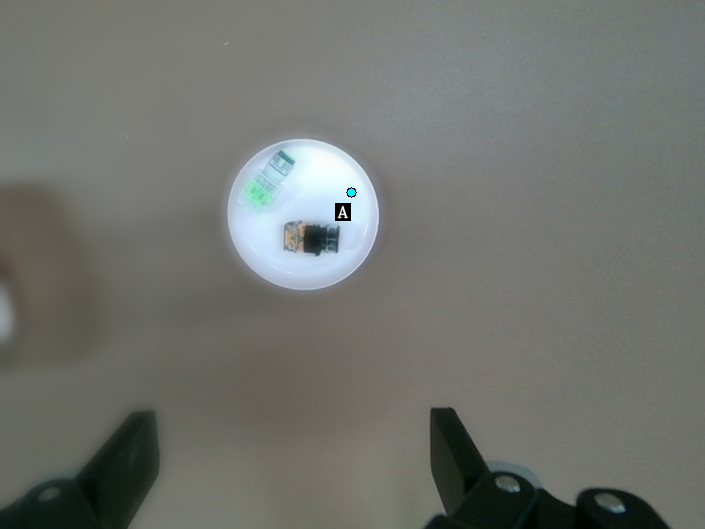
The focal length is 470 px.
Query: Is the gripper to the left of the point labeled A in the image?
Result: Yes.
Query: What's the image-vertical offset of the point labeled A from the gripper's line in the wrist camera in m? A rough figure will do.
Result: 0.08 meters up in the tool frame.
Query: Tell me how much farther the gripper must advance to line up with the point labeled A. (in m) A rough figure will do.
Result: The point labeled A: 0.41 meters.
